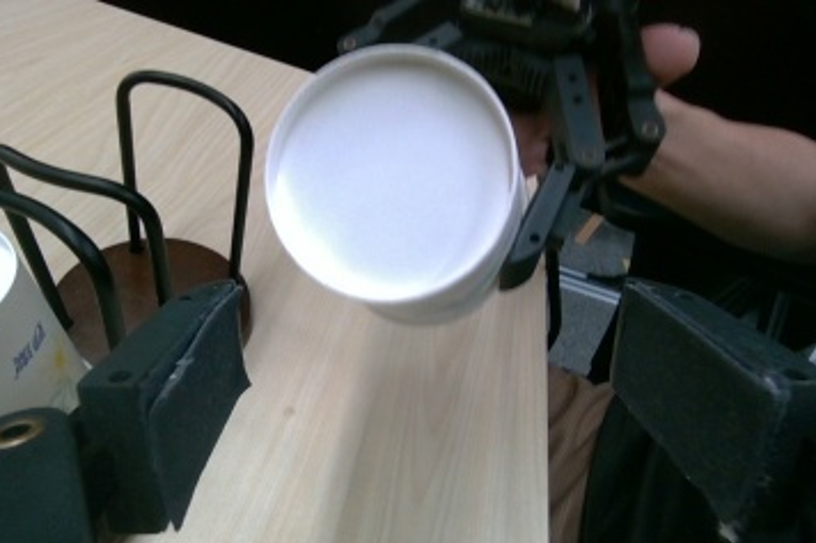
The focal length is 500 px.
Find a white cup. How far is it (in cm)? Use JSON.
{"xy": [395, 184], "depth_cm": 10.3}
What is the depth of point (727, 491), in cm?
6.7
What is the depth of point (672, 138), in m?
0.311
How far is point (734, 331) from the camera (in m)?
0.074
